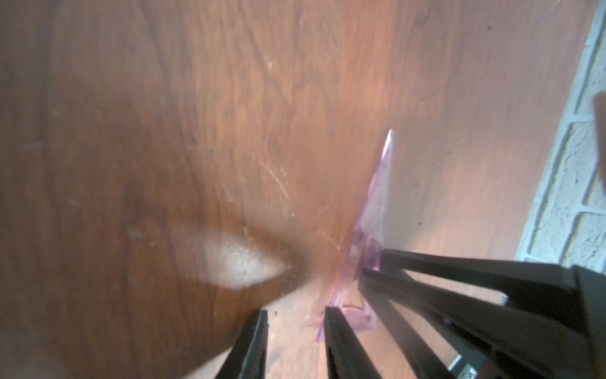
The camera is separated from the point at (527, 75) by 22.4 cm.
The point at (124, 125) has a depth from the camera of 5.8 cm.
Relative to the camera, the point at (112, 229) sits at a depth of 6.1 cm.
Looking at the point at (482, 195) and the point at (155, 290), the camera sits closer to the point at (155, 290).
Of the point at (364, 45) and the point at (179, 270), nearest the camera position is the point at (179, 270).
The real-world distance between the point at (364, 45) and the point at (179, 270) is approximately 11.6 cm.
